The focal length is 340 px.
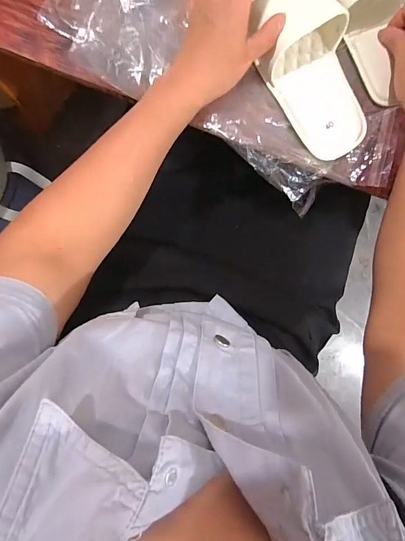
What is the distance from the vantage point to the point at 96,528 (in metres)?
0.13

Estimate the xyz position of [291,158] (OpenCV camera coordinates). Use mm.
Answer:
(103, -130, 395)

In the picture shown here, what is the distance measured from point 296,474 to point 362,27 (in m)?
0.47

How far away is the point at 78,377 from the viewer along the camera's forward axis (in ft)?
0.72

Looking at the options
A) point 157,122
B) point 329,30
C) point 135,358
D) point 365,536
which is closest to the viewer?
point 365,536

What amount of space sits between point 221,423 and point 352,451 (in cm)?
8.4

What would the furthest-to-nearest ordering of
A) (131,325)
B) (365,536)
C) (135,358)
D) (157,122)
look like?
(157,122) → (131,325) → (135,358) → (365,536)

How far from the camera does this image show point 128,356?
0.845ft

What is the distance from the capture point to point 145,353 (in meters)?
0.27

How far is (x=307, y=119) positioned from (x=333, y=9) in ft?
0.35

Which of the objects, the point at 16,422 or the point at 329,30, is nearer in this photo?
the point at 16,422

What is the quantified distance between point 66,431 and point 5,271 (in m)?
0.16

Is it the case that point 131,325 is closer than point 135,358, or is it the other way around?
point 135,358

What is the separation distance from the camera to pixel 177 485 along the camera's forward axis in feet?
0.54

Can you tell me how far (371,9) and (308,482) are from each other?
48.9 centimetres

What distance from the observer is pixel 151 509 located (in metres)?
0.15

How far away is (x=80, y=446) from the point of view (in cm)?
17.1

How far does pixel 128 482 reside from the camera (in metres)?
0.15

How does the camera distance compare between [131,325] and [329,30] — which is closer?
[131,325]

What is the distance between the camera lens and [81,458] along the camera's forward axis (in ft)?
0.55

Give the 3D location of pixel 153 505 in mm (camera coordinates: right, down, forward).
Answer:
(-21, 100, 150)

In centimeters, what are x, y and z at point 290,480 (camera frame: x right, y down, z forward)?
(4.1, 9.7, 16.0)

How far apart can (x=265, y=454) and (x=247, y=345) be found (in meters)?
0.13
